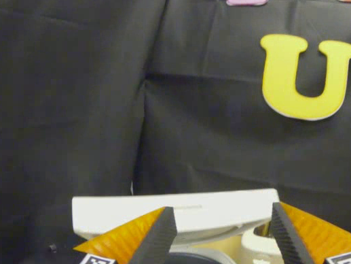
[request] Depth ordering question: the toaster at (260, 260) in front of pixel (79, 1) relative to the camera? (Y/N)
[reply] Y.
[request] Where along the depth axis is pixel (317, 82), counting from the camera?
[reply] 616 mm.
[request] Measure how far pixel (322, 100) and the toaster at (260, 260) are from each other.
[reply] 596 mm.
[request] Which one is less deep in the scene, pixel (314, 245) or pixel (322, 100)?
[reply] Pixel (314, 245).
